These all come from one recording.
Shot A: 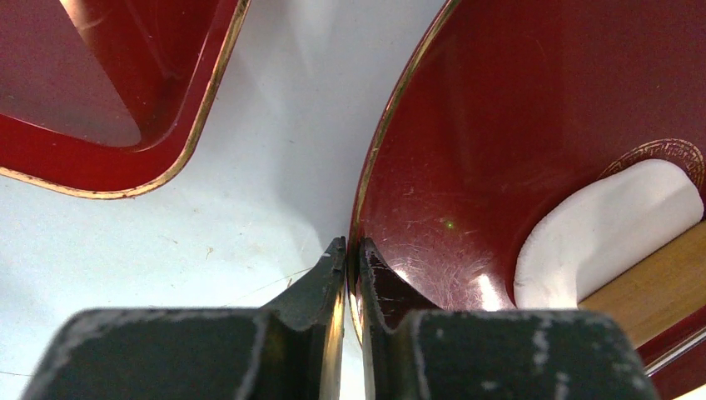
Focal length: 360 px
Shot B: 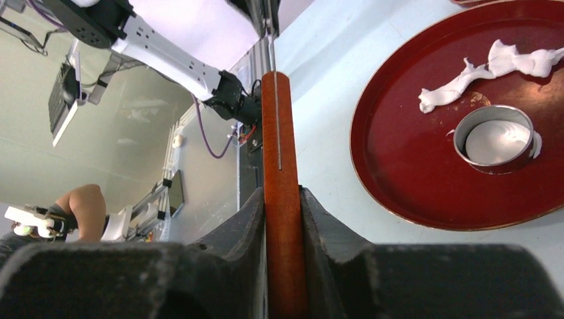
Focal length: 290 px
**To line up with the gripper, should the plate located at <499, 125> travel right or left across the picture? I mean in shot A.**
Left.

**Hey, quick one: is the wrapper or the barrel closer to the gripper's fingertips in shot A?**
The wrapper.

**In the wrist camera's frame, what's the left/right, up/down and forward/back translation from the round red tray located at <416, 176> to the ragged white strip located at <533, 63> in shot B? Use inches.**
Right: 4.1 inches, then up: 5.1 inches, then back: 2.5 inches.

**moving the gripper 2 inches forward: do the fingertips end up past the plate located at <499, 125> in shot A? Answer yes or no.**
Yes.

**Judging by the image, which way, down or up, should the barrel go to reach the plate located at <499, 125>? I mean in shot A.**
Up.

